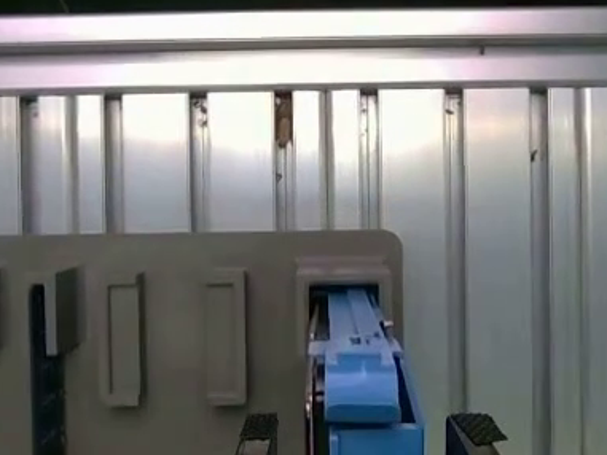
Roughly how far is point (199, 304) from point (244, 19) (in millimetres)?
133

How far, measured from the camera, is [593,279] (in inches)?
11.59

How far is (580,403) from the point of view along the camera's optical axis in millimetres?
298

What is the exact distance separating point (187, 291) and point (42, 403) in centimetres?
7.6

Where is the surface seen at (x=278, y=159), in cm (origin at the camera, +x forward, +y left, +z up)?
(30.1, 1.2, 3.2)

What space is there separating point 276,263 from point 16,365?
0.421 ft

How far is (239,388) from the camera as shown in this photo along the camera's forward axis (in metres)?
0.283

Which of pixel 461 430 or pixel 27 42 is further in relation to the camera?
pixel 27 42

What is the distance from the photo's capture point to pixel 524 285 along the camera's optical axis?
11.63 inches

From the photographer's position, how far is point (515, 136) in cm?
29.2

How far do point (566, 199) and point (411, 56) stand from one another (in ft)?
0.326

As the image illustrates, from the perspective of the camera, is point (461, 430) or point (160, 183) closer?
point (461, 430)

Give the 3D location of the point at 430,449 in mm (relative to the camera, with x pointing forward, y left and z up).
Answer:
(299, -60, -104)

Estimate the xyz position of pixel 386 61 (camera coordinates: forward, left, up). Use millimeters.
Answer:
(291, -39, 78)

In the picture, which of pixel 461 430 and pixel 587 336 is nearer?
pixel 461 430

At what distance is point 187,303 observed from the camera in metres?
0.291

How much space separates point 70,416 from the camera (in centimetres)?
29.7

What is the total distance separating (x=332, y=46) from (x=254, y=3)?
87.3cm

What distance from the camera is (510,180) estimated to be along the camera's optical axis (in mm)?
294

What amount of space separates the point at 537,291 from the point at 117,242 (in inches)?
7.76

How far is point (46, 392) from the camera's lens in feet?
0.919
